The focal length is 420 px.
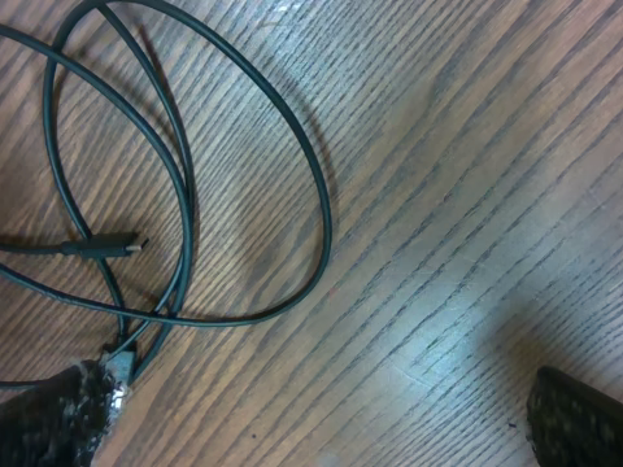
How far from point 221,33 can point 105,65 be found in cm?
5.0

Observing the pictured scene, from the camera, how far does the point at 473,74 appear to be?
0.159m

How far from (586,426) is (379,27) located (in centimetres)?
14.3

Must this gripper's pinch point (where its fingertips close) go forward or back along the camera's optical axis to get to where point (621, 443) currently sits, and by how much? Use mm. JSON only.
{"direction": "back", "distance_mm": 30}

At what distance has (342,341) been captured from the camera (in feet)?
0.644

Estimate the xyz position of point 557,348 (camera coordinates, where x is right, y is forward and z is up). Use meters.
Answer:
(0.111, 0.186, -0.052)

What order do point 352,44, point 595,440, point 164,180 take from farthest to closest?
point 164,180, point 352,44, point 595,440

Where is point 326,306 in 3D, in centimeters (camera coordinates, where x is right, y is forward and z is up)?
(0.7, 19.2, -3.3)

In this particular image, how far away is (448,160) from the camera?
0.168 m

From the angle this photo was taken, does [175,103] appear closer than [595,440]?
No

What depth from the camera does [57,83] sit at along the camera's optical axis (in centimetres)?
17.7

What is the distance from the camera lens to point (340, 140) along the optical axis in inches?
6.72

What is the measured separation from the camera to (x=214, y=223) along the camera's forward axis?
18.6 centimetres

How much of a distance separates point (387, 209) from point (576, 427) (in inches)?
4.43

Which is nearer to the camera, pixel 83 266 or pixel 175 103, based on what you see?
pixel 175 103

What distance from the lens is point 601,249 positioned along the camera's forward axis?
17.2 centimetres

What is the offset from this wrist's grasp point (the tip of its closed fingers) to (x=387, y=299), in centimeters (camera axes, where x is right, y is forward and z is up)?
(3.1, 9.3, 0.5)

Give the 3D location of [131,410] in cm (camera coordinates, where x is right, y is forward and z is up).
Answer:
(-9.3, 22.0, -9.1)

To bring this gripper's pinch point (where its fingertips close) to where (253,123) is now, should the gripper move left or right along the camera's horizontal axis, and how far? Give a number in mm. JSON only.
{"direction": "left", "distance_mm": 27}

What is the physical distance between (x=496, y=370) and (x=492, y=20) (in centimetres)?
14.9

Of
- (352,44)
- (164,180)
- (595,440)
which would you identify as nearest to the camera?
(595,440)

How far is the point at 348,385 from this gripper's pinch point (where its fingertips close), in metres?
0.115

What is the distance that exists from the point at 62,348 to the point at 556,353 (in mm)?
237

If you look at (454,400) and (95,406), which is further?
(454,400)

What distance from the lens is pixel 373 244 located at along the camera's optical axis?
182mm

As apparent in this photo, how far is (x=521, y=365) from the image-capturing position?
190 mm

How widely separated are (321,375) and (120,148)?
13.7 centimetres
